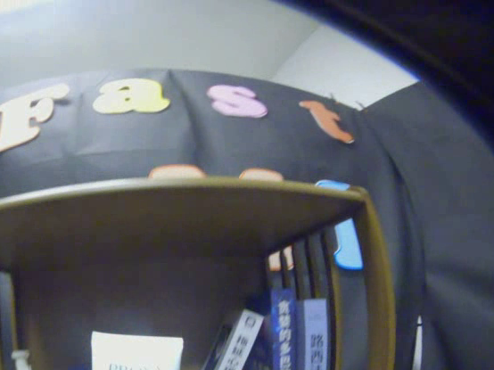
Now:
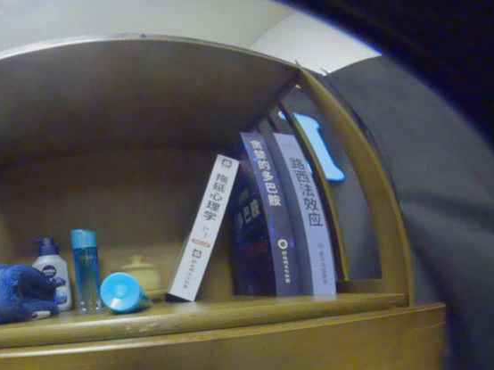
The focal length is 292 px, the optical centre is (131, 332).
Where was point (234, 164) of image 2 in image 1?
[257, 322]
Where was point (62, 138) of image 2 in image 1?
[90, 254]
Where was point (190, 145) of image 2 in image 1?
[220, 256]
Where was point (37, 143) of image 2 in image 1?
[64, 257]
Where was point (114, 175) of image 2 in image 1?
[142, 290]
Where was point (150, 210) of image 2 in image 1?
[175, 330]
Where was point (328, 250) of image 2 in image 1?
out of view
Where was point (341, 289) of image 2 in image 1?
out of view
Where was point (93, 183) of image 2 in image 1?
[121, 298]
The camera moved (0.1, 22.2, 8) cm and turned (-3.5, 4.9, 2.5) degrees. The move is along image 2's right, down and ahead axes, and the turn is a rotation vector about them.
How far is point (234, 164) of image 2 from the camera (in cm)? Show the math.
In image 1: (257, 322)
Lens distortion: too large to triangulate
Estimated depth ≈ 33.1 cm
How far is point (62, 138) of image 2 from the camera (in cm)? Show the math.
In image 1: (90, 254)
Lens distortion: too large to triangulate
Estimated depth ≈ 41.6 cm
